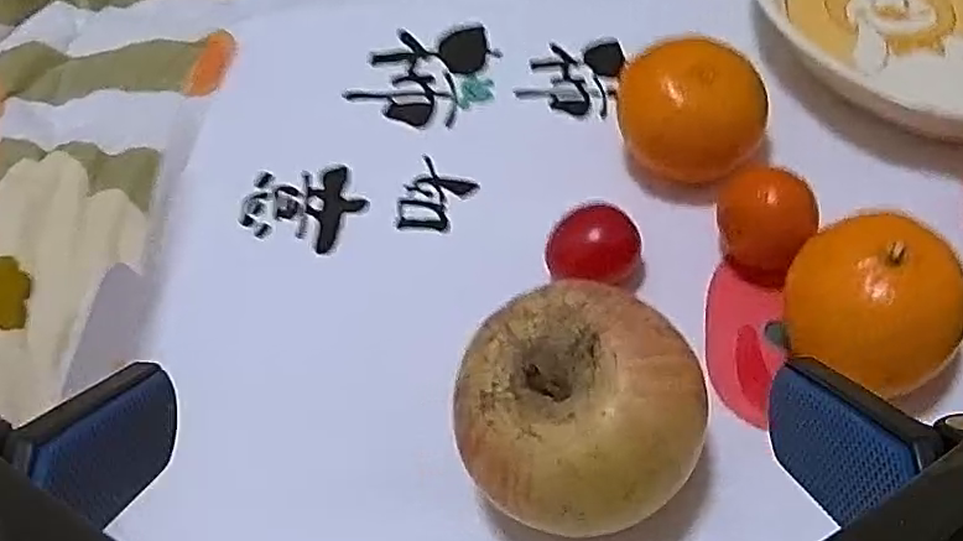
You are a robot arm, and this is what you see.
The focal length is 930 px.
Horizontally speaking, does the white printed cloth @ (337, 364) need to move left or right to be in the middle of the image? right
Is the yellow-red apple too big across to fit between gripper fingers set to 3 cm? Yes
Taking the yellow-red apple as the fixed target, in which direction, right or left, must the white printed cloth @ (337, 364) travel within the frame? right
